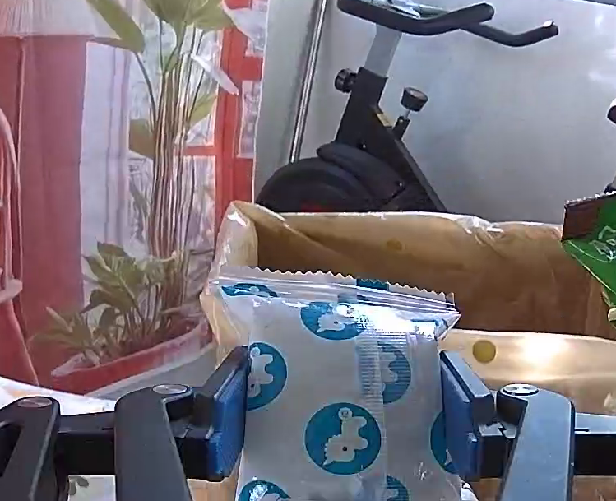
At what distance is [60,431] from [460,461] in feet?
0.232

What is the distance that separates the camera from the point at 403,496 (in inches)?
4.86

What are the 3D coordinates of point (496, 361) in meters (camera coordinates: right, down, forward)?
(0.081, 0.049, 0.257)

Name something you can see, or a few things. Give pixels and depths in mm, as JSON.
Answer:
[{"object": "exercise bike", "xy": [404, 121], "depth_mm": 1241}]

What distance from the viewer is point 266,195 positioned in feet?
4.904

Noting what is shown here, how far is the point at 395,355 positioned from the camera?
12.8cm

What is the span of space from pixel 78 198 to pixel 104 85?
0.568 ft

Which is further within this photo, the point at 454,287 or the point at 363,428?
the point at 454,287

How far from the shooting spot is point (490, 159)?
1406mm

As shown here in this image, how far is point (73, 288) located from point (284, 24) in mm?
953

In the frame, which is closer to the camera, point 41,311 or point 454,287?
point 454,287

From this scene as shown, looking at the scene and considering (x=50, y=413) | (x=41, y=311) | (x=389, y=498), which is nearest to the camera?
(x=50, y=413)

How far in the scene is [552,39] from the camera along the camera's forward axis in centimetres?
123.3

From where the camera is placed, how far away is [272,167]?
5.400ft

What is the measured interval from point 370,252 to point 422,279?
0.145 feet

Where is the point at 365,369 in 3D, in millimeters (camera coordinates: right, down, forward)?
(12, 25, 128)

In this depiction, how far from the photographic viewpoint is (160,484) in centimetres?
7.4

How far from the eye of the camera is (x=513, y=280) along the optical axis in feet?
1.490
